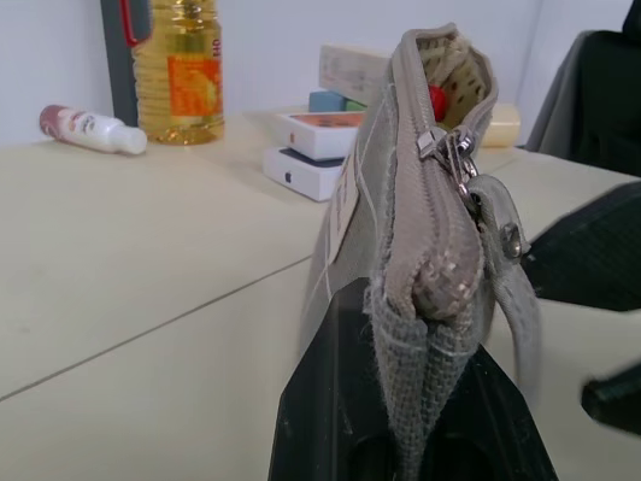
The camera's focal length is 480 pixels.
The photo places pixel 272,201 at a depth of four hundred fifteen millimetres.
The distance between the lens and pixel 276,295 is two hundred seventy-seven millimetres.
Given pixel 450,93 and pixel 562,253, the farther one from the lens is pixel 450,93.
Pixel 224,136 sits five hundred ninety-nine millimetres from the camera.
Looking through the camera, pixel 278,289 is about two hundred eighty-three millimetres away.
